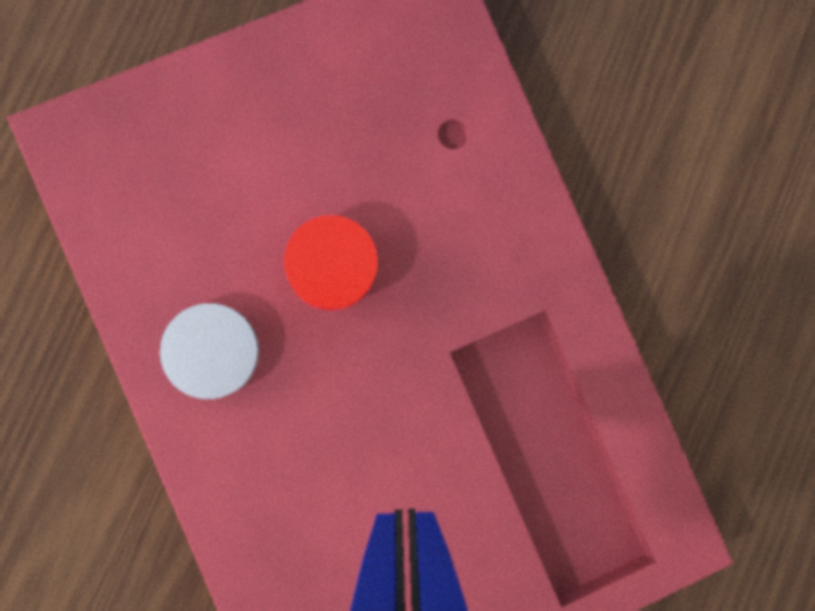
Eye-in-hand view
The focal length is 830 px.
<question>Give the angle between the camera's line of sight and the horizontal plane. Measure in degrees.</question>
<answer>84</answer>
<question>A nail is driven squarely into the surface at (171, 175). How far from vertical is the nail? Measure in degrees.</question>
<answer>0</answer>
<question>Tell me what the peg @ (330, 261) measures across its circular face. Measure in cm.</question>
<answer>2</answer>
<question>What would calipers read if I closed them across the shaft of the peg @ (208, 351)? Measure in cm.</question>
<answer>2</answer>
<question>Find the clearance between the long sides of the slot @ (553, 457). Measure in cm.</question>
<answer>3</answer>
